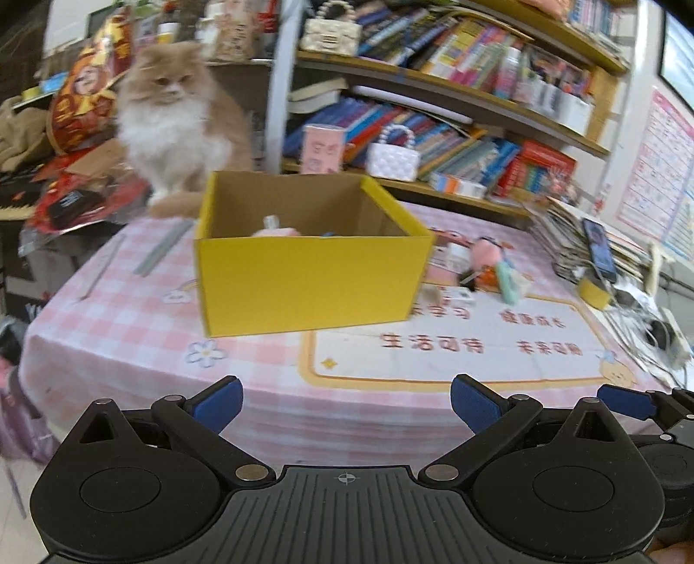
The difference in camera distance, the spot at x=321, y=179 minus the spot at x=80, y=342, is 19.6 cm.
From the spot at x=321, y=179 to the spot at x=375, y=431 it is 35.7 cm.
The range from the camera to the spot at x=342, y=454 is 32.6 cm.
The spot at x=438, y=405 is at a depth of 30.3 cm.
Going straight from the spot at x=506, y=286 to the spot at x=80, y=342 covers 59.2 cm.
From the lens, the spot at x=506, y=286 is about 46.9 cm away.
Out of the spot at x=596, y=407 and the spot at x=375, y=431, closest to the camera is the spot at x=596, y=407.
